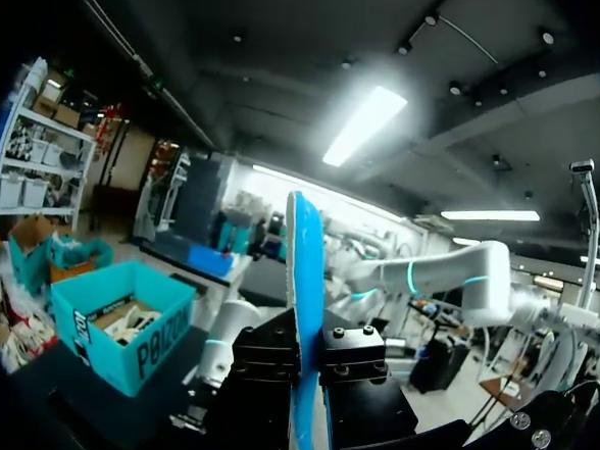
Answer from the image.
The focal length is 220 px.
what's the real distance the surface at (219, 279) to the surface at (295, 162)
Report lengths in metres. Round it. Best guess: 3.93 metres.
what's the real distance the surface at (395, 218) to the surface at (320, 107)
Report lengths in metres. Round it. Best guess: 3.29 metres.
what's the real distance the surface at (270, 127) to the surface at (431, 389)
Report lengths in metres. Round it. Best guess: 4.82 metres.
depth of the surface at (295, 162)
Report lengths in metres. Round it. 4.82 metres, roughly.
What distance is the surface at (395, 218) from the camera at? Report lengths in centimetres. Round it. I'd say 491 centimetres.
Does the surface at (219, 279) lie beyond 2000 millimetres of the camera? no
